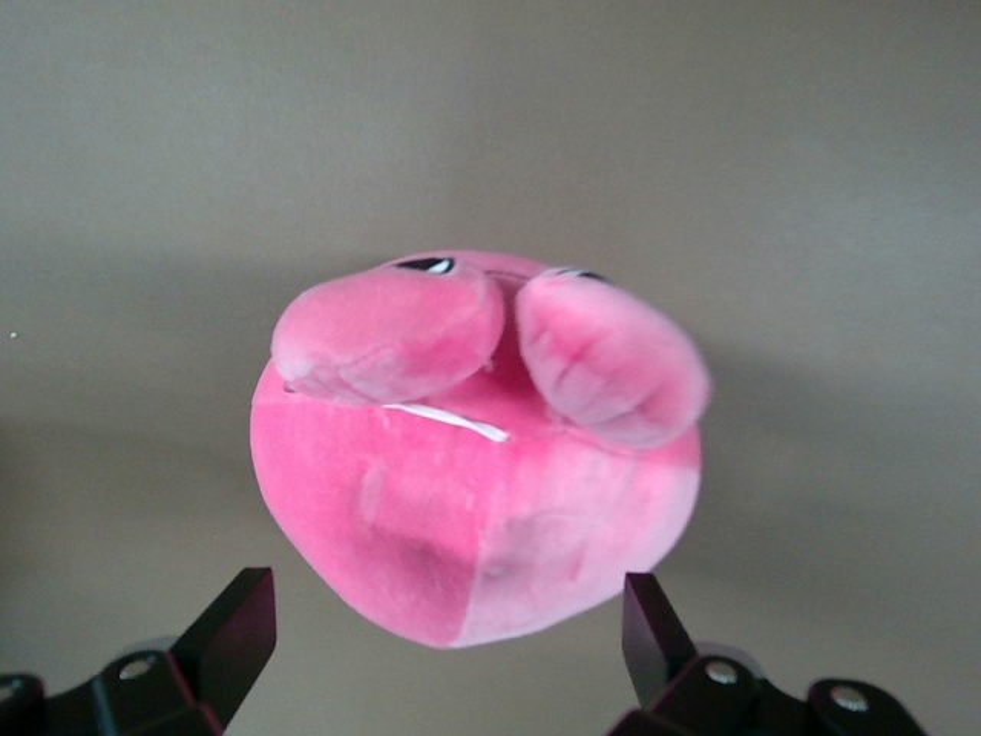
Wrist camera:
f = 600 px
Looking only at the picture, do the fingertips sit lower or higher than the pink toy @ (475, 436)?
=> lower
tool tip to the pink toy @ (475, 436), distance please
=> ~4.2 centimeters
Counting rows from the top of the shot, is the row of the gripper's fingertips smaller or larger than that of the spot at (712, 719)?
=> smaller
